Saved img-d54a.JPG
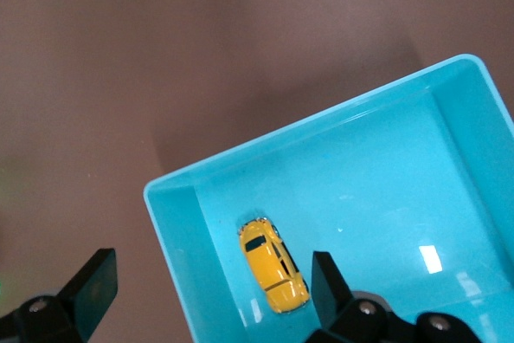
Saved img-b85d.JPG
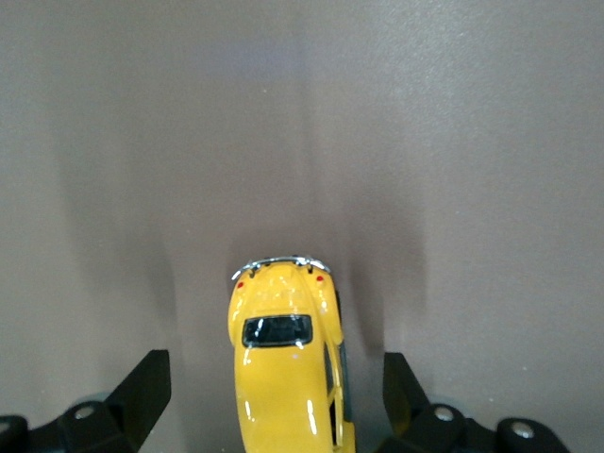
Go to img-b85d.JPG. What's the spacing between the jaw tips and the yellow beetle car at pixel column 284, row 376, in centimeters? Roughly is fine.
The yellow beetle car at pixel column 284, row 376 is 4 centimeters away.
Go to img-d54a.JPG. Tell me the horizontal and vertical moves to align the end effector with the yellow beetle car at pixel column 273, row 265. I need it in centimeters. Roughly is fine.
Shift 5 centimeters to the right and 10 centimeters down.
